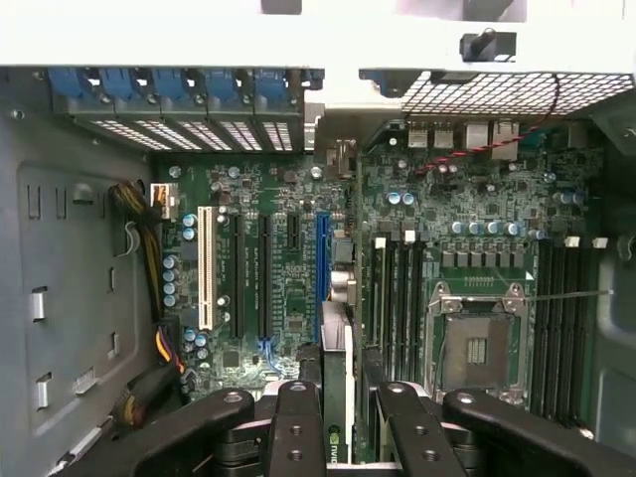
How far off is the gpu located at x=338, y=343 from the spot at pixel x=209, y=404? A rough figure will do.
roughly 5 cm
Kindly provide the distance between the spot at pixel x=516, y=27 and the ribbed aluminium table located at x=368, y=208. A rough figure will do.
This image doesn't seem to have a ribbed aluminium table in it.
